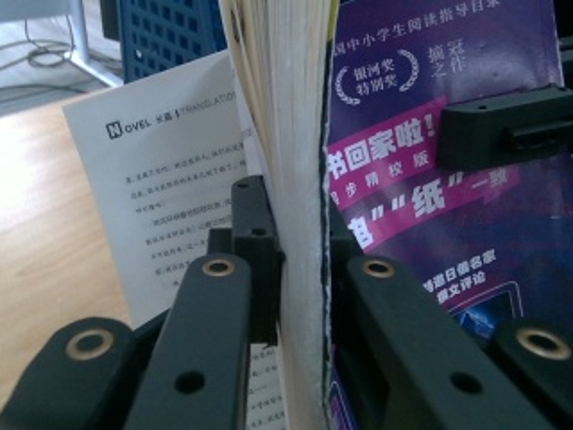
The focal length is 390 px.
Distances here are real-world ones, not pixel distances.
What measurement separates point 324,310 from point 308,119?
0.036 metres

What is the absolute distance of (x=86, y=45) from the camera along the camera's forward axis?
6.235 ft

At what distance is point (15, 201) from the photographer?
29.6cm

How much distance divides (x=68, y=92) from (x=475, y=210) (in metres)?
1.911

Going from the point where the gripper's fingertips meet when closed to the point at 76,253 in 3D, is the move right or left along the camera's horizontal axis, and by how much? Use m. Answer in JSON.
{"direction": "left", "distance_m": 0.153}

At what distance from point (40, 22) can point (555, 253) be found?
2.760 m

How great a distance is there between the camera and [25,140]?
1.177 ft

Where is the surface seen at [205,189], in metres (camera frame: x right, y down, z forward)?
(-0.034, -0.011, 0.157)

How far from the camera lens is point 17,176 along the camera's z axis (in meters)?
0.318

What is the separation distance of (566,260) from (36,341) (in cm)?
27.1

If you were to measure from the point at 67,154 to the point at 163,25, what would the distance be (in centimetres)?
15.2

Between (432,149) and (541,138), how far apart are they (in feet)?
0.113

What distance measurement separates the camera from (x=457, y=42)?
0.466ft

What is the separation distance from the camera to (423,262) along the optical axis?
0.150 metres

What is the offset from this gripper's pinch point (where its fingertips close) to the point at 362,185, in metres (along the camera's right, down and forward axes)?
(0.028, -0.018, 0.029)

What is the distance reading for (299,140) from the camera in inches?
2.93

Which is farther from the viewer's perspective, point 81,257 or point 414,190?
point 81,257

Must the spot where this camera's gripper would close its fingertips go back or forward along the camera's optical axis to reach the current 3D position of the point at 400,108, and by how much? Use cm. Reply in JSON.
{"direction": "forward", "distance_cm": 3.1}

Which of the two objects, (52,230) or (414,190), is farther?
(52,230)

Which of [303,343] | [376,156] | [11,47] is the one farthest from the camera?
[11,47]

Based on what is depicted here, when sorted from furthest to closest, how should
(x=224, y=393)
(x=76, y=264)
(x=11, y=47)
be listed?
(x=11, y=47), (x=76, y=264), (x=224, y=393)

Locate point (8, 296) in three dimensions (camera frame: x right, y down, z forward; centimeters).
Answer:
(-18.0, 5.3, 23.4)

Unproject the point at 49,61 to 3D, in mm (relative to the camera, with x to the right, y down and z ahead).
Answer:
(-1192, -771, 1840)

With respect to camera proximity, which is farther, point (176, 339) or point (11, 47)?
point (11, 47)

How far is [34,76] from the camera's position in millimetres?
1708

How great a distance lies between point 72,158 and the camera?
35.0 centimetres

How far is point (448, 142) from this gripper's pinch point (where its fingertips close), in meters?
0.075
